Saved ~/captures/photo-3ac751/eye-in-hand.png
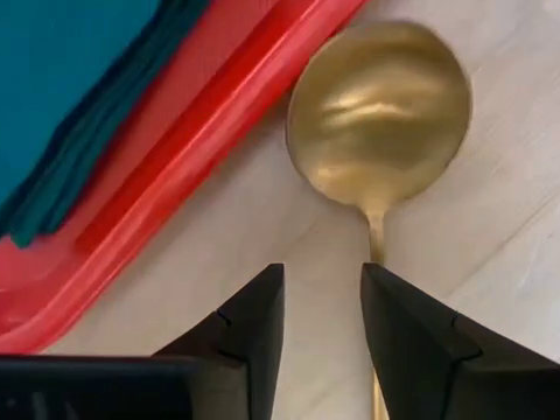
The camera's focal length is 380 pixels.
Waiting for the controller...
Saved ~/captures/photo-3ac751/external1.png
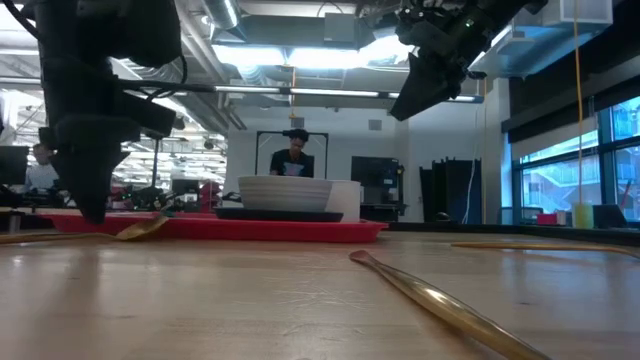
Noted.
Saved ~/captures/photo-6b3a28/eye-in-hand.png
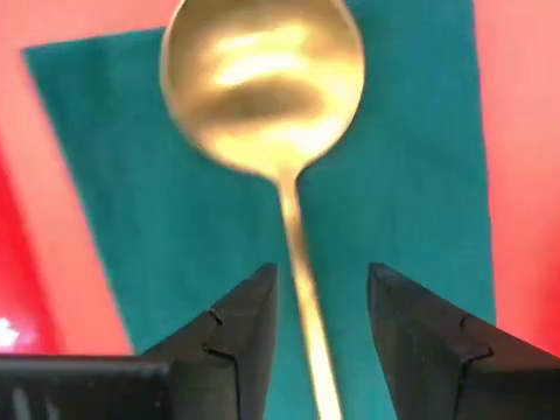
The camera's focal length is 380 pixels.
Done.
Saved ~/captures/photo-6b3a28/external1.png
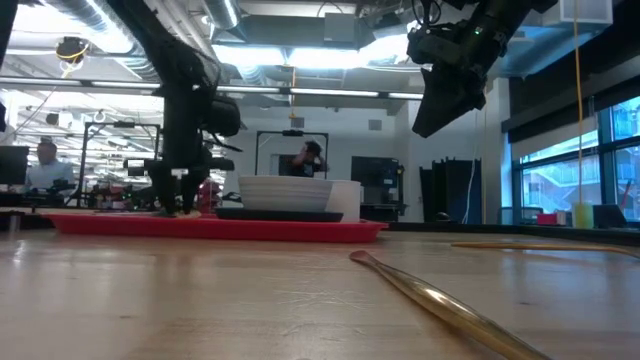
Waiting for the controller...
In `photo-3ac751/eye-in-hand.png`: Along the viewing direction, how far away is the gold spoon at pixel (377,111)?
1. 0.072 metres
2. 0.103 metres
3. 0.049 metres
2. 0.103 metres
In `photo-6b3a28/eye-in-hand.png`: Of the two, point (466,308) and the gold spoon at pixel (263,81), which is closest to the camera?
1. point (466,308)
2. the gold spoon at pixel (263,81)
2. the gold spoon at pixel (263,81)
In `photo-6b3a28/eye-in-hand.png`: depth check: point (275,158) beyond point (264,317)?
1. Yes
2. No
1. Yes
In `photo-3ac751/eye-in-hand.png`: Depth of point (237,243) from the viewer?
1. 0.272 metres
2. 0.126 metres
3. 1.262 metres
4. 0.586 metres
2. 0.126 metres
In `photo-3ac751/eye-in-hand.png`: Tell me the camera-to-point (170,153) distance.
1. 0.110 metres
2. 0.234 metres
1. 0.110 metres
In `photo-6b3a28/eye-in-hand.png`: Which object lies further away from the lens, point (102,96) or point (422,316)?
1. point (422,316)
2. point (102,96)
2. point (102,96)
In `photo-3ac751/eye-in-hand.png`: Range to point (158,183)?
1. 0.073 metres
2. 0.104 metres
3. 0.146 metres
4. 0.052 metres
2. 0.104 metres
